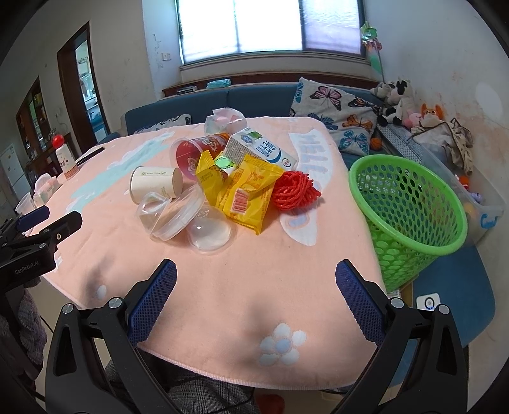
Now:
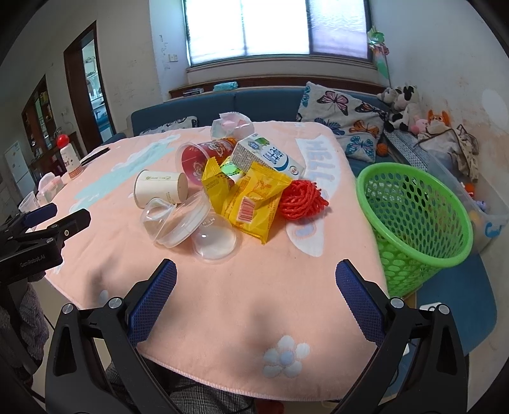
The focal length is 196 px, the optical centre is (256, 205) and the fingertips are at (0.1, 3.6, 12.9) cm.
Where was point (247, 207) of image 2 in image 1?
[241, 198]
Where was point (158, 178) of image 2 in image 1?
[153, 173]
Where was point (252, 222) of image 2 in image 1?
[246, 213]
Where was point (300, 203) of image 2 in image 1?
[292, 193]
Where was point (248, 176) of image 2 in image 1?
[241, 169]
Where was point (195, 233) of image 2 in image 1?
[190, 225]
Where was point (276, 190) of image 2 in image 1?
[269, 181]
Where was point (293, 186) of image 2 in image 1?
[285, 177]
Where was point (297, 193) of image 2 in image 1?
[289, 184]
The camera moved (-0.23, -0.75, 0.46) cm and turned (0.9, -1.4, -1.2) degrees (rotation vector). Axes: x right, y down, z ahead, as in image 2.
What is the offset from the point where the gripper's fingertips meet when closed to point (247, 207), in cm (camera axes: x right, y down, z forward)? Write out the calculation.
Match in image 1: (241, 198)
Lens distortion: small
With the camera's turn undone = (241, 198) rotated by (-0.9, 1.4, 1.2) degrees = (246, 201)
Disparity in y = 201 - 207 = -6 px, too small to triangulate
Estimated depth: about 24.6 cm
Right of the camera = (x - centre x) * depth / focal length = (247 - 256) * 24.6 / 196 = -1.1 cm
Down from the camera = (y - centre y) * depth / focal length = (207 - 205) * 24.6 / 196 = 0.3 cm
Offset = (right, down, depth) - fingertips = (-1.1, 0.3, 24.6) - (0.1, 3.6, 12.9) = (-1.2, -3.3, 11.7) cm
Between the fingers? no
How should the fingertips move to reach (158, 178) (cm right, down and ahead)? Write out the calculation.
Match in image 1: (153, 173)
Lens distortion: too large to triangulate
Estimated depth: about 29.1 cm
Right of the camera: about -16.1 cm
Down from the camera: about -4.4 cm
Offset = (right, down, depth) - fingertips = (-16.1, -4.4, 29.1) - (0.1, 3.6, 12.9) = (-16.2, -8.0, 16.2) cm
Between the fingers? no
